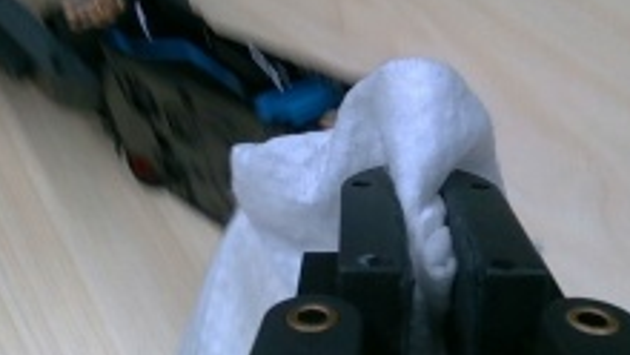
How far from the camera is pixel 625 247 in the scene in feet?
0.564

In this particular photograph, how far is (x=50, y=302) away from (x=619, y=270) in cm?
16.4

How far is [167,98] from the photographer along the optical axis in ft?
0.588

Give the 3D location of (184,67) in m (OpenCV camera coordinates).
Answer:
(-0.036, -0.031, 0.176)

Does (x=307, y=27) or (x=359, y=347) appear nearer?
(x=359, y=347)

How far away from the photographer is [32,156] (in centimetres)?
23.0

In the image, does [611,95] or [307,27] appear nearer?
[611,95]

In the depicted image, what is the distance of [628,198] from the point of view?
183 mm

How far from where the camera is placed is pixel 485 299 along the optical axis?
0.235ft

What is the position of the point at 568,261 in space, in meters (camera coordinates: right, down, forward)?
(0.072, 0.024, 0.172)

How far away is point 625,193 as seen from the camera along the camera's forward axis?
0.184m

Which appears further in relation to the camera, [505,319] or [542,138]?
[542,138]

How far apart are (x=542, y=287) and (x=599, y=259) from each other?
0.375ft

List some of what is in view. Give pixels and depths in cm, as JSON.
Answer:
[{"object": "white wipe", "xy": [390, 133], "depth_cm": 10.4}]

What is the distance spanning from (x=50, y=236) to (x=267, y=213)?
0.120 metres

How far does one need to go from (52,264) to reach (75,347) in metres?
0.032

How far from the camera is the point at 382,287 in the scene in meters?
0.073

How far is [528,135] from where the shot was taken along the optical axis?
0.669 ft
